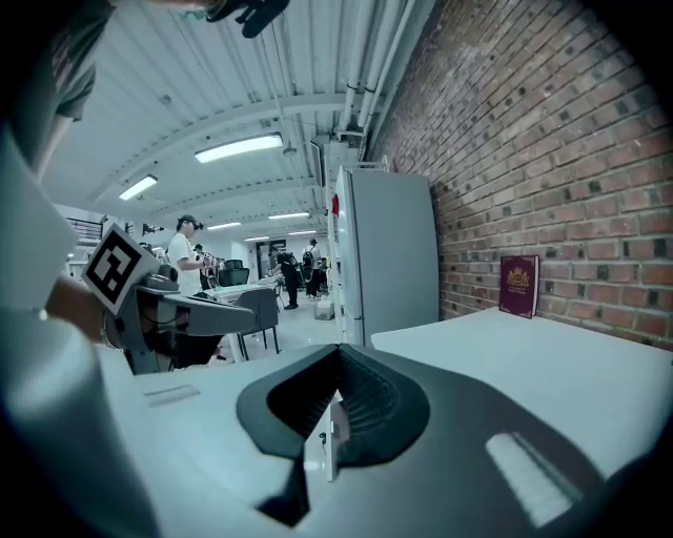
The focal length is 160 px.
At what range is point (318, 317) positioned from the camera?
274.4 centimetres

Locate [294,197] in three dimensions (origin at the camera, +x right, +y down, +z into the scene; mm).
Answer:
(-1019, -1617, 3462)

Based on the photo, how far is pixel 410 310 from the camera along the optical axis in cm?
84.0

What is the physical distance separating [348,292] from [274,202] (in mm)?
3525

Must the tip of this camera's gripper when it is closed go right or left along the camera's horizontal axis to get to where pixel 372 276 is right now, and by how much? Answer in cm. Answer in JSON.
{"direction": "right", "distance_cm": 18.6}

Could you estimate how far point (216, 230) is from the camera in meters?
3.669

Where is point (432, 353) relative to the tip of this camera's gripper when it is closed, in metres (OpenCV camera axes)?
(0.246, 0.170, 0.234)

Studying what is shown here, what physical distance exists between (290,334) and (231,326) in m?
2.342

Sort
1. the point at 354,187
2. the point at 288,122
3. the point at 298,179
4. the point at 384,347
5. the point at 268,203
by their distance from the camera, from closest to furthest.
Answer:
the point at 384,347 < the point at 354,187 < the point at 288,122 < the point at 298,179 < the point at 268,203

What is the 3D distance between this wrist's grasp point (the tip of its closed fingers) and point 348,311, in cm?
88.8

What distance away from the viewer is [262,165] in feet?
8.107

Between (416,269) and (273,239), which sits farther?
(273,239)

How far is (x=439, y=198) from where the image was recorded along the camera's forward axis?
851 millimetres

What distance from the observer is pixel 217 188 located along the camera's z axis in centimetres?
283.3

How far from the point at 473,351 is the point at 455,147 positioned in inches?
37.28

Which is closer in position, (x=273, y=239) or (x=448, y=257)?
(x=448, y=257)

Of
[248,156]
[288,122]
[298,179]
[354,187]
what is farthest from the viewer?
[298,179]

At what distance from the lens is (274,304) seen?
4.701 feet

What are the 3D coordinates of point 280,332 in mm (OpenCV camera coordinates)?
(-902, 1027, 2268)

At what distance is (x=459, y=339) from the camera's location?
1.215 feet

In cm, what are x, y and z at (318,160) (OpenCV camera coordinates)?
(-31.7, -163.6, 217.3)

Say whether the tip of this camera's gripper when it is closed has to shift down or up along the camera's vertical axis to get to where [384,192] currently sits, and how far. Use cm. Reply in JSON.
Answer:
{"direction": "up", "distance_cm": 46.2}

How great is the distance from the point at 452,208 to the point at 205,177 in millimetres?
3895

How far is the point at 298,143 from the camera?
206.3cm

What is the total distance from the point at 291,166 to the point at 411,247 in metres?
2.861

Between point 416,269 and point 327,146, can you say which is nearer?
point 416,269

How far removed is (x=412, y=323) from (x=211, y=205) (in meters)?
4.619
